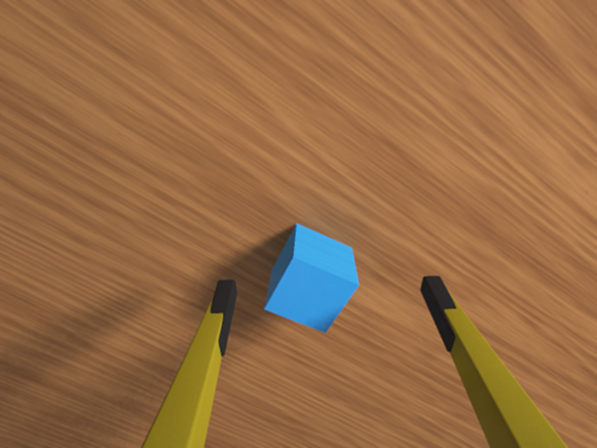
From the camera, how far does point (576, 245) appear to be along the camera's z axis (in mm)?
145

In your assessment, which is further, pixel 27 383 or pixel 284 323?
pixel 27 383

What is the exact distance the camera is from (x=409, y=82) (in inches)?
4.68

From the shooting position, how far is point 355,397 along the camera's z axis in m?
0.193

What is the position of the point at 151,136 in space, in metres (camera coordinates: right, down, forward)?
(-0.056, -0.033, 0.131)

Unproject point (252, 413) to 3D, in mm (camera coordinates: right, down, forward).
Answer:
(-27, 111, 203)

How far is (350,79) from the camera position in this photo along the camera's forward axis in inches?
4.69

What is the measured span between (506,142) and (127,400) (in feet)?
0.769

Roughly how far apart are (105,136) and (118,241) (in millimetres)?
46

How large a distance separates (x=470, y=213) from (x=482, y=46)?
0.200 ft

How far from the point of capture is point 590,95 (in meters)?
0.118

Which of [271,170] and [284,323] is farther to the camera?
[284,323]

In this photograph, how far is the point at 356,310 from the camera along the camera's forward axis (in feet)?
0.541

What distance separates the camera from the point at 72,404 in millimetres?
206

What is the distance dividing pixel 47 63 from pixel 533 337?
236 millimetres

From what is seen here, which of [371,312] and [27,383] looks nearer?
[371,312]

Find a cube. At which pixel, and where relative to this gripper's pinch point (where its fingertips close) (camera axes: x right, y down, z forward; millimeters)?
(312,279), offset (-6, -1, 4)

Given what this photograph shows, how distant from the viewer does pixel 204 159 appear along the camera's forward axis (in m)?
0.134
